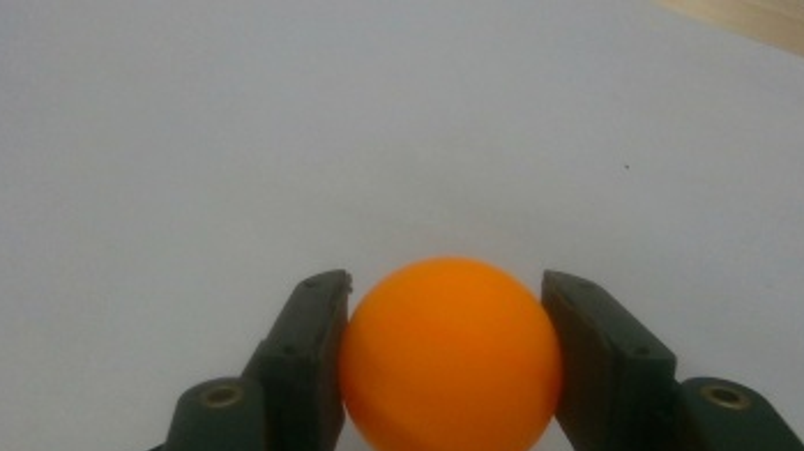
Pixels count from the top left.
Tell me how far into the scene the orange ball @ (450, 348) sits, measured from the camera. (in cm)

7.6 cm

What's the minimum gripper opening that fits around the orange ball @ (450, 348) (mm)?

36 mm

